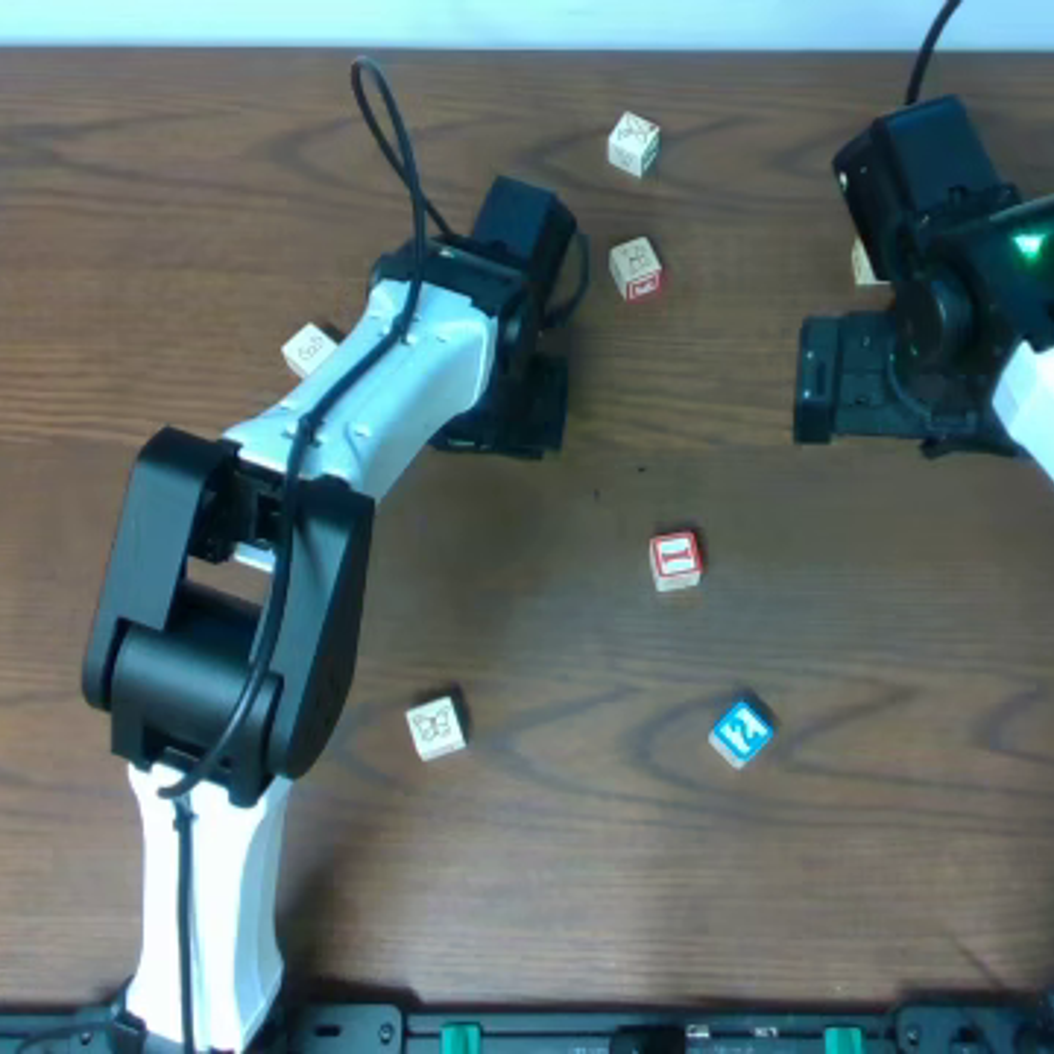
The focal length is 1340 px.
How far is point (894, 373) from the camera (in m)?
0.65
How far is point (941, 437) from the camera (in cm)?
67.9
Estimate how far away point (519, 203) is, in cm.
76.1
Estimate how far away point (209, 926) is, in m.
0.61
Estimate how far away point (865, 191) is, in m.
0.60
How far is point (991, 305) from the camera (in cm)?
49.7
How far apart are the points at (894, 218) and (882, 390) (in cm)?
11.7
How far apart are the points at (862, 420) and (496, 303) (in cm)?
19.5
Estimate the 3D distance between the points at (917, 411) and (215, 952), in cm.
42.0
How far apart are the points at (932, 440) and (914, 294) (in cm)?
16.5
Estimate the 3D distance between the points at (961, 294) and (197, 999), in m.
0.48
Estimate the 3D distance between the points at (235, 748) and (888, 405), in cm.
36.0
